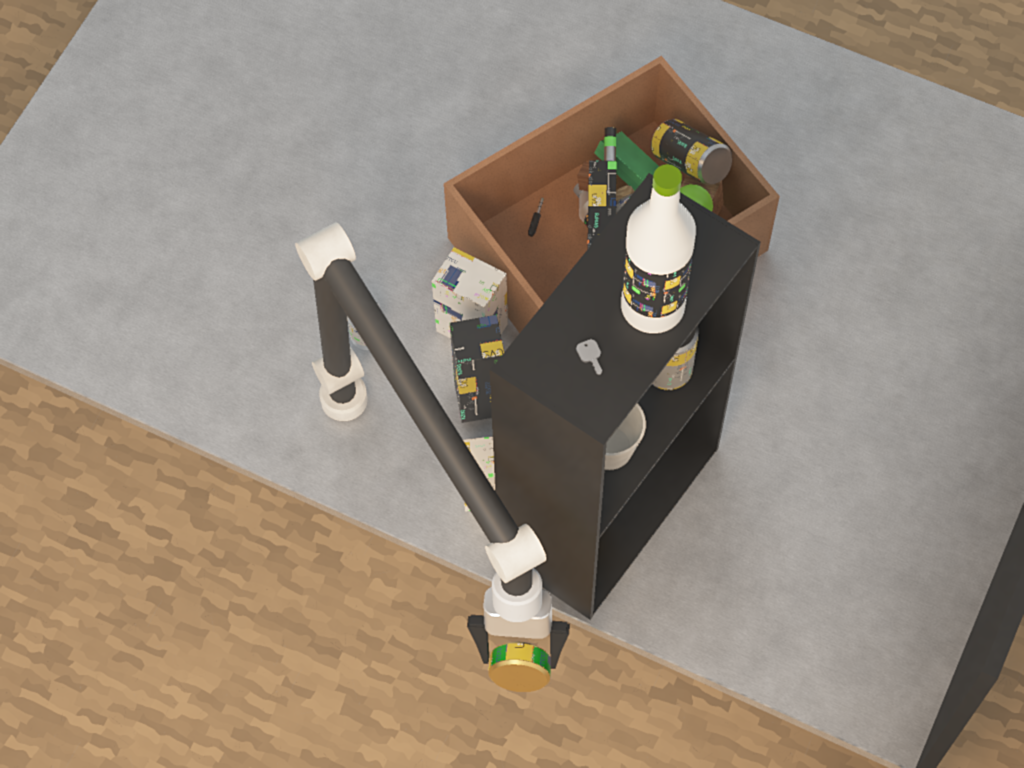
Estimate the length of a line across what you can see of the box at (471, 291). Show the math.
Physical size ≈ 10.7 cm
Edge pixels: (433, 292), (506, 291)
Size in the image = √((506 - 433)² + (292 - 291)²) = 73 px
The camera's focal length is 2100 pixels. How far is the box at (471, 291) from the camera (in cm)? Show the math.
Distance = focal length · physical size / size in the image = 2100 · 10.7 / 73 = 307.8 cm
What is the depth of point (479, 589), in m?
3.685
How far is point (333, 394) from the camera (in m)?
3.101
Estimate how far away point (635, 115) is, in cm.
330.4
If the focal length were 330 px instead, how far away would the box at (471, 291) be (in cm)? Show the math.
Distance = focal length · physical size / size in the image = 330 · 10.7 / 73 = 48.4 cm
